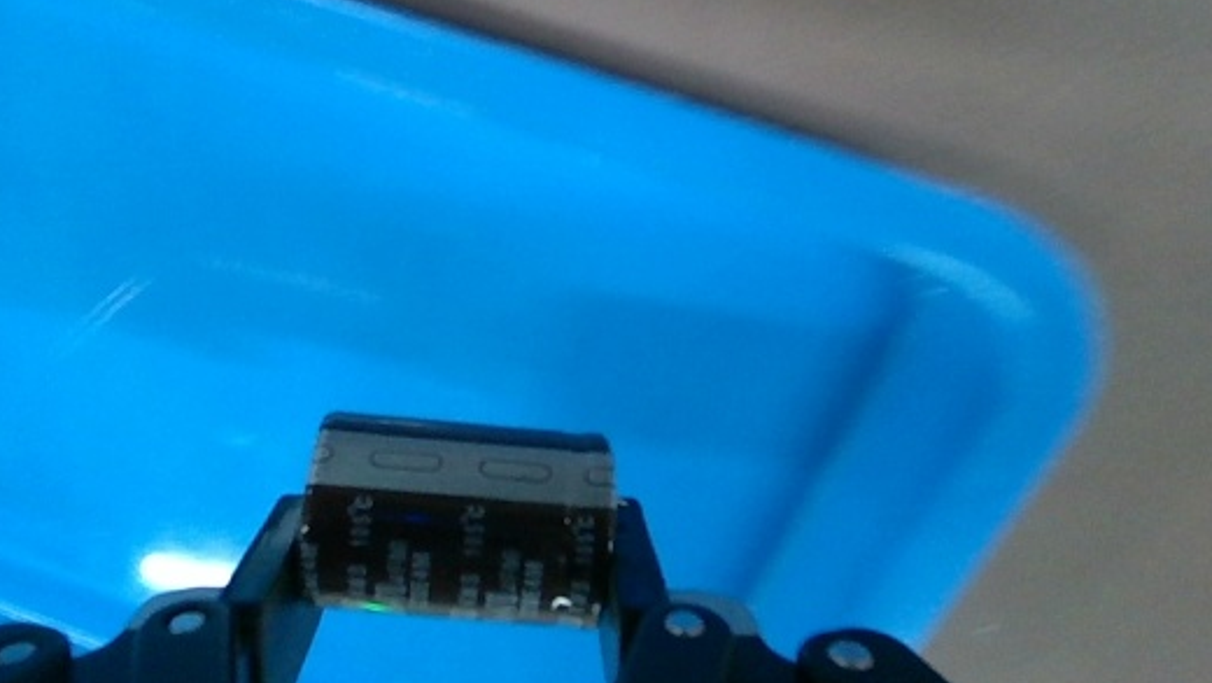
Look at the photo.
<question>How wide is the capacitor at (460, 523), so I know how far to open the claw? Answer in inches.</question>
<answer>Somewhere near 1.1 in.</answer>
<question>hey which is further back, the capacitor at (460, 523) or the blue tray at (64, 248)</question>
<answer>I think the blue tray.</answer>
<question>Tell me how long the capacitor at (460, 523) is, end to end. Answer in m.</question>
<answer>My estimate is 0.045 m.</answer>
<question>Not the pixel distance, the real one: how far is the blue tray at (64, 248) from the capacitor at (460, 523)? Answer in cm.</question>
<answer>roughly 15.0 cm</answer>
